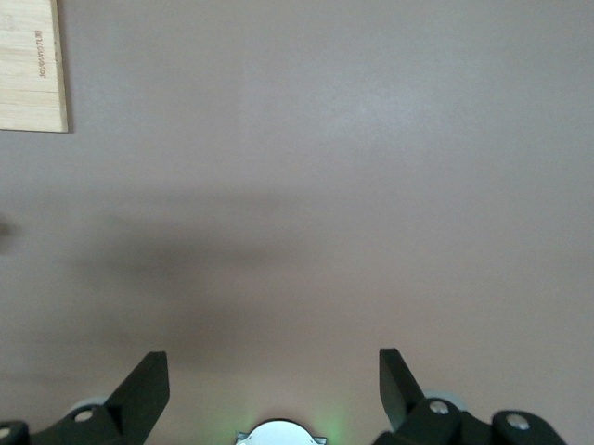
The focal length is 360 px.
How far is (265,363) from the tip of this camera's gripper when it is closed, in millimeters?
564

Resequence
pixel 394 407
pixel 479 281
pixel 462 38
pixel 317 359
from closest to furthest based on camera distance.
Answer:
pixel 394 407 < pixel 462 38 < pixel 479 281 < pixel 317 359

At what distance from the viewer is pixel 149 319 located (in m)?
0.673

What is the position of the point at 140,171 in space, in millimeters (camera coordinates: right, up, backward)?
(-273, 91, -616)

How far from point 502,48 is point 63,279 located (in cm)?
85.2

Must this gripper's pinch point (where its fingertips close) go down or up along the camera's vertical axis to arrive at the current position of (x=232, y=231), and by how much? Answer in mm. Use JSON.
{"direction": "up", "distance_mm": 47}

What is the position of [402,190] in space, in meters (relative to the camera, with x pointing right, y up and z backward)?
(0.175, 0.057, -0.609)

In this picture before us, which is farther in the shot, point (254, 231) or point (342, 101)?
point (254, 231)

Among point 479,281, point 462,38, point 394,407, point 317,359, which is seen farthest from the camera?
point 317,359

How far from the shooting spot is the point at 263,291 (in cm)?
65.4

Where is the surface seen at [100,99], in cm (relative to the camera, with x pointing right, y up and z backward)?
(-33.1, 20.8, -59.4)

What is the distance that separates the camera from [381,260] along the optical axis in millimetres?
636

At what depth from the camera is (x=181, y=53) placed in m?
0.576

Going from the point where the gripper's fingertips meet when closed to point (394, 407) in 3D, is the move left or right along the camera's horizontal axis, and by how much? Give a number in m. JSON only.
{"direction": "right", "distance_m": 0.045}

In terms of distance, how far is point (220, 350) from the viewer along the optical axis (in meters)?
0.682

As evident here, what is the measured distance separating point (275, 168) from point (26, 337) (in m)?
0.586

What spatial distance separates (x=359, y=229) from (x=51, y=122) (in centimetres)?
54.9

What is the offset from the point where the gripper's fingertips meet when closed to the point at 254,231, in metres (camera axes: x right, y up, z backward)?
(-0.067, 0.047, -0.468)

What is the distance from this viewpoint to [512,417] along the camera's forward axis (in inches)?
3.81

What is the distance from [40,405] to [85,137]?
55.2cm

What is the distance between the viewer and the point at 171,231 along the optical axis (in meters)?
0.636

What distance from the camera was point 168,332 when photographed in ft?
2.223

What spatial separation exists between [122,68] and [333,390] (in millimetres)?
688

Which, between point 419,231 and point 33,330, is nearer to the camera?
point 419,231

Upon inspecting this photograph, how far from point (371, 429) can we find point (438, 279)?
13.16 inches

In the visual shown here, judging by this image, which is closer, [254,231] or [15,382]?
[254,231]

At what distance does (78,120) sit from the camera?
60.2 centimetres
